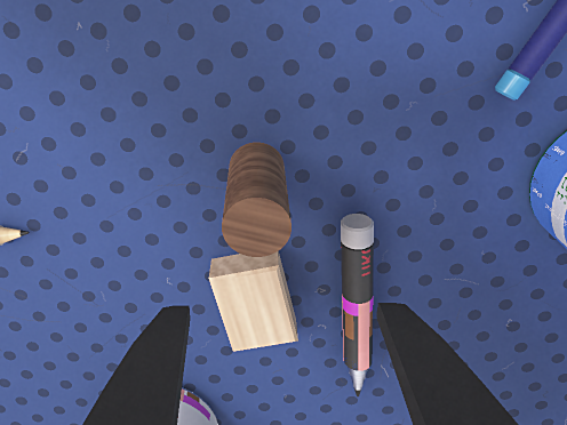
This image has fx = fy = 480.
* **point [111, 222] depth along approach from the jaw tips:** 9.9 centimetres
* **offset to the pen at [557, 21], gripper frame:** right by 10.9 centimetres, then up by 6.1 centimetres, then forward by 8.7 centimetres
* **end effector approach distance the cylinder at [256, 201]:** 4.7 centimetres
* **tool tip to the block:** 10.4 centimetres
